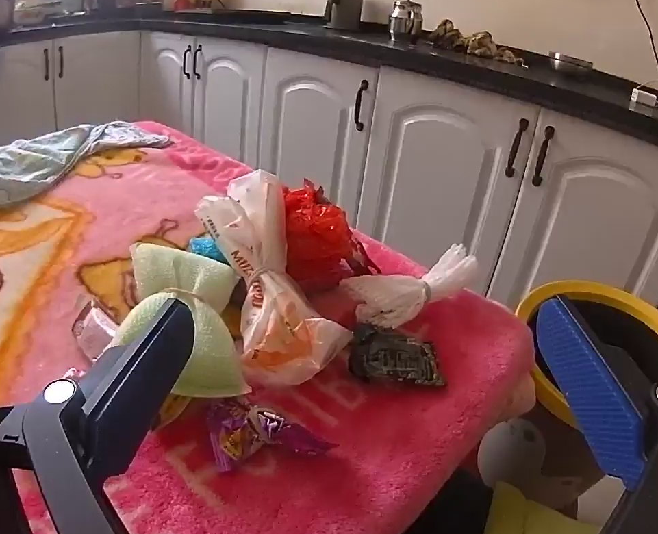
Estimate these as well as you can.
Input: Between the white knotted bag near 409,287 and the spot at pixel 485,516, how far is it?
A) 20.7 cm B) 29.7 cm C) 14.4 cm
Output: A
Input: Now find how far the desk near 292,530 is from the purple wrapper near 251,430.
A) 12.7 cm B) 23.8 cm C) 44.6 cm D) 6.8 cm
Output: D
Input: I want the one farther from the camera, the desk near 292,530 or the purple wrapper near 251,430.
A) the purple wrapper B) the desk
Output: A
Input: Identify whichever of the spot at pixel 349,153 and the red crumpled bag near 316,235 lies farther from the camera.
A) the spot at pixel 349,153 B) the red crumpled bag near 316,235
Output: A
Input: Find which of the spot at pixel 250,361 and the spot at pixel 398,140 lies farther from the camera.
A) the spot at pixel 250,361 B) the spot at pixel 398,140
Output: B
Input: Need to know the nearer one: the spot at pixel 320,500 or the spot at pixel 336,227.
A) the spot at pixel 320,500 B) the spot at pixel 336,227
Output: A
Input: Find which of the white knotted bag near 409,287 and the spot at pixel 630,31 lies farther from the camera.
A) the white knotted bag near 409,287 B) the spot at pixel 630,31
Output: B
